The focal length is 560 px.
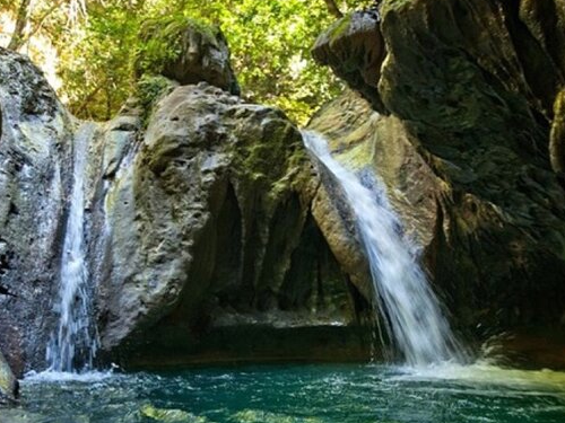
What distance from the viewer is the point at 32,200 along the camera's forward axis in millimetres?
8369

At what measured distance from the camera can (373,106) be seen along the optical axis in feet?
32.7

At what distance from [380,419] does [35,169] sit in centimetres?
677

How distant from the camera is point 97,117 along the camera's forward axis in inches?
640

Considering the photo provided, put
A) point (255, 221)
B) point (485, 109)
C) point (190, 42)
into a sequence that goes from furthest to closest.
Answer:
1. point (190, 42)
2. point (255, 221)
3. point (485, 109)

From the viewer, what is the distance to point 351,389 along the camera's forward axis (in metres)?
6.25

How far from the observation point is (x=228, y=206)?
9.00 meters

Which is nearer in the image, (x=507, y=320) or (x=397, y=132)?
(x=507, y=320)

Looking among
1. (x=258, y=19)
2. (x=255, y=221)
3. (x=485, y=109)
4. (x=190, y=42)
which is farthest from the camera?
(x=258, y=19)

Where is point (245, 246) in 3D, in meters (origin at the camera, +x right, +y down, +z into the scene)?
(-0.59, 0.56, 8.95)

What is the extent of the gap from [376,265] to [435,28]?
446 centimetres

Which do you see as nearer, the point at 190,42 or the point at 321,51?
the point at 321,51

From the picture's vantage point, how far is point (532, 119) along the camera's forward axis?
6205 millimetres

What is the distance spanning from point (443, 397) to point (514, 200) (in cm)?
329

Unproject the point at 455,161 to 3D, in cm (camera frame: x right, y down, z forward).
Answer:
(245, -70, 805)

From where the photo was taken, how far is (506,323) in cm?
1019

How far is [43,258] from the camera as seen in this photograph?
25.7 ft

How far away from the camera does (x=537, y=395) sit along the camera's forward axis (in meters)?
6.23

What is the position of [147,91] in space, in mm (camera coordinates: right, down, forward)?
(-2825, -2504, 11556)

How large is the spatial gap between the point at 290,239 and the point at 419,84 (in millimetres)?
3446

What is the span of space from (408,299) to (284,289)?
2.07 meters

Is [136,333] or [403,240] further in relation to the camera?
[403,240]

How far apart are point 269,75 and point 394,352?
12.4 metres
